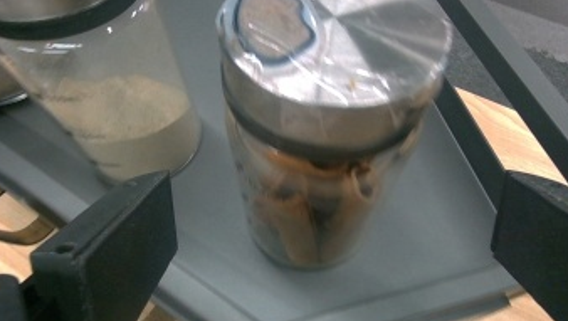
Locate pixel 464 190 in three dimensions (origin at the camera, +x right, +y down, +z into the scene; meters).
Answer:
(0.087, 0.014, 0.171)

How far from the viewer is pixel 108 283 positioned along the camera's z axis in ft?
0.218

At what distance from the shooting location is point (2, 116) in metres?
0.199

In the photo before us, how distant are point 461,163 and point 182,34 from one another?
182 mm

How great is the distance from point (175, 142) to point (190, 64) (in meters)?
0.076

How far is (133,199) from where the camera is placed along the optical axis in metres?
0.077

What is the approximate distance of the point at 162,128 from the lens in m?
0.149

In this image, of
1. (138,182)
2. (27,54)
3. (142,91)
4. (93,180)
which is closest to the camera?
(138,182)

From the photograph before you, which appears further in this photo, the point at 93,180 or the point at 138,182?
the point at 93,180

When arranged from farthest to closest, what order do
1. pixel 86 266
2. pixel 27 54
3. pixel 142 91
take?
pixel 142 91 → pixel 27 54 → pixel 86 266

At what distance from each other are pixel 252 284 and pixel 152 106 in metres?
0.081

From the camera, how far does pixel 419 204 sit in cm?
16.8

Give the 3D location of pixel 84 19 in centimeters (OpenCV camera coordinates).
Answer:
(-5.7, -4.0, 10.6)

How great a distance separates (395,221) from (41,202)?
150mm

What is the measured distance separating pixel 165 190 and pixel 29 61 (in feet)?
0.215

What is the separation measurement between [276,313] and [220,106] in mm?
110

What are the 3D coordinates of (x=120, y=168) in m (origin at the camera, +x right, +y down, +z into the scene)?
(-0.069, 0.003, 0.157)

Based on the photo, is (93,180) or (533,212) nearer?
(533,212)

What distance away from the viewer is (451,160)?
0.179 metres

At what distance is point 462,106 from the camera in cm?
18.1

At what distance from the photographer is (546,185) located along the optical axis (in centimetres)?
7.8

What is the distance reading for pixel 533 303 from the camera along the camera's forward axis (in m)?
0.258
